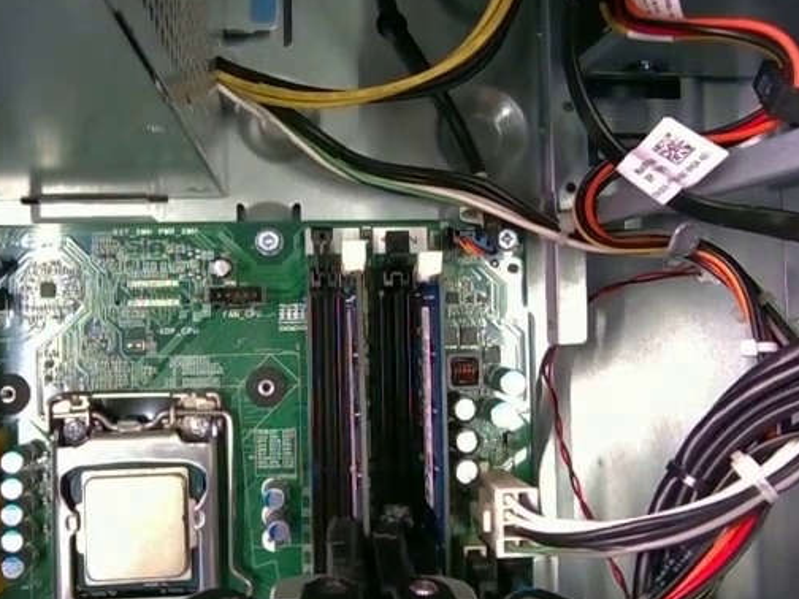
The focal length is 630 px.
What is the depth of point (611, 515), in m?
0.210
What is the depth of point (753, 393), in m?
0.145
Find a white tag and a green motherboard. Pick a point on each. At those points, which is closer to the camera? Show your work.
White tag: pixel (672, 159), depth ≈ 12.2 cm
Green motherboard: pixel (53, 396), depth ≈ 18.2 cm
Compare the depths: 12.2 < 18.2
Answer: white tag
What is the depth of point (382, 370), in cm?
18.3
